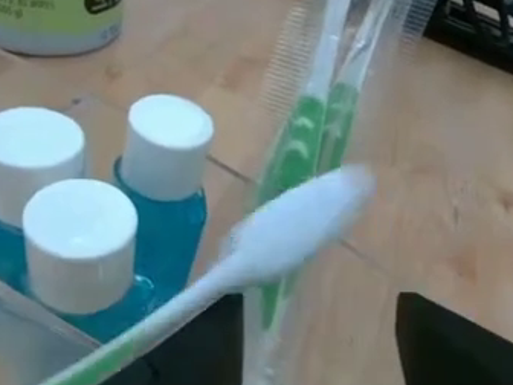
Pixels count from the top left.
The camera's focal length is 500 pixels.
Cropping steadily from the left border, which object starts losing pixels first: the small blue bottle at (x=161, y=165) or the white lid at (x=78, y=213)?
[a] the small blue bottle
[b] the white lid
b
If the image is cropped to the columns between its left edge and the white lid's center, is the small blue bottle at (x=161, y=165)'s center inside the crop?
[a] no
[b] yes
a
